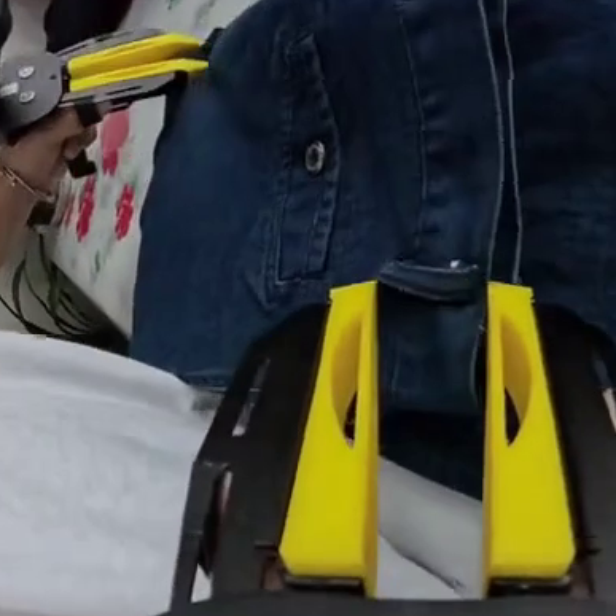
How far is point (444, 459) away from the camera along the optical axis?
0.743ft

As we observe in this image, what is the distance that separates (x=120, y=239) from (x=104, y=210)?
0.131 metres

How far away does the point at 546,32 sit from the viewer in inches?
7.06

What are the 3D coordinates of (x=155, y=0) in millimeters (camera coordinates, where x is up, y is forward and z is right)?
(551, 706, -308)

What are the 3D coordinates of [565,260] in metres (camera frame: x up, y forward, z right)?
(0.023, 0.186, 0.120)

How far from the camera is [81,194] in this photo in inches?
39.50

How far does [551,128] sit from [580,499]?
0.623 ft

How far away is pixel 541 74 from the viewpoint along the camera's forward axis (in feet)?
0.608

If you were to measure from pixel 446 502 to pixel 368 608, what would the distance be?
19.8 cm

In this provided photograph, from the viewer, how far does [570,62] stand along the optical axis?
172mm

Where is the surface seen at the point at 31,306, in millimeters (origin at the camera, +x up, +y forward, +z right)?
(2, 1469, -987)

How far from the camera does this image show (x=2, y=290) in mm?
1402

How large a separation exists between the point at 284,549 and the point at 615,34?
234mm

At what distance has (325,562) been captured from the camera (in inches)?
2.44

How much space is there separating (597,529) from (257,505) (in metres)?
0.055

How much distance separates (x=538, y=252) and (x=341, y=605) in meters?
0.194

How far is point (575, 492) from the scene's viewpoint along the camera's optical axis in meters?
0.060

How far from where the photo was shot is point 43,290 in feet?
4.944
